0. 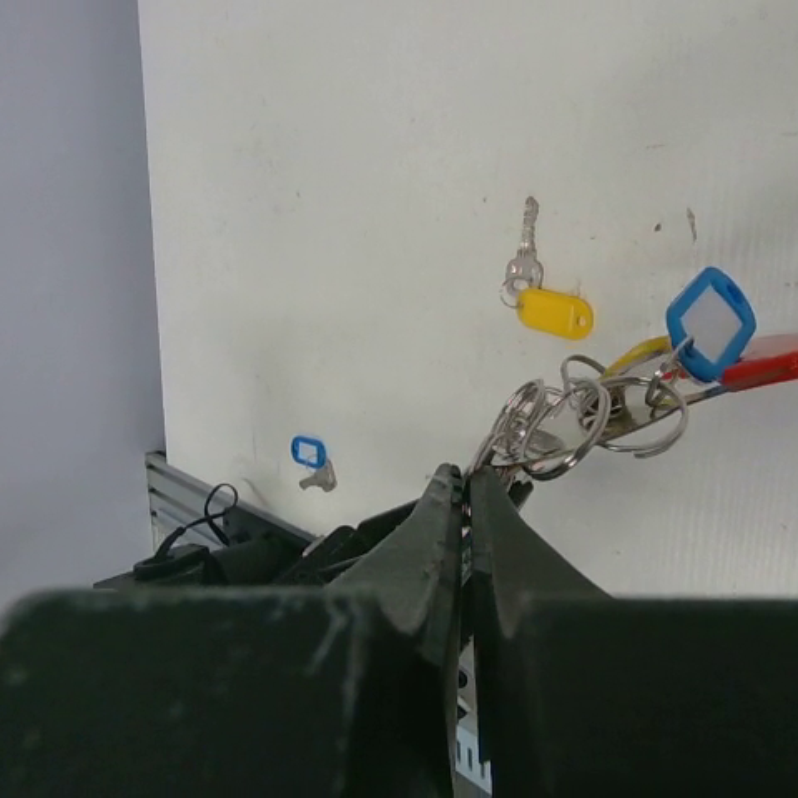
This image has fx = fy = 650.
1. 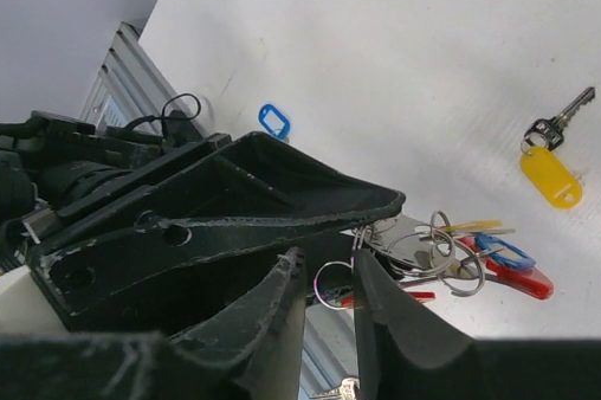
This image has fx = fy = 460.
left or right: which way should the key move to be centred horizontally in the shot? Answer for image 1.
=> Left.
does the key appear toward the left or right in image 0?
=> Right.
